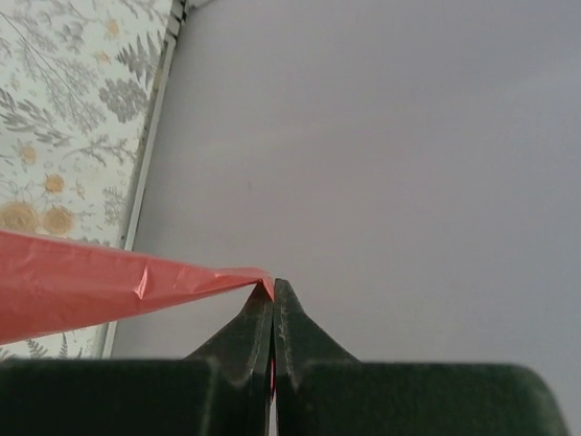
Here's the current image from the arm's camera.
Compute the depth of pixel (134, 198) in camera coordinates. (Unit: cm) It's roughly 51.5cm from the lens.
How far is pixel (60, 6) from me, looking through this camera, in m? Close to 0.443m.
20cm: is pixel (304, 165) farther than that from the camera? yep
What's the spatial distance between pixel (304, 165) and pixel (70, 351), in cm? Somewhere around 32.0cm.
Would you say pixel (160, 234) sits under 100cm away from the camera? yep
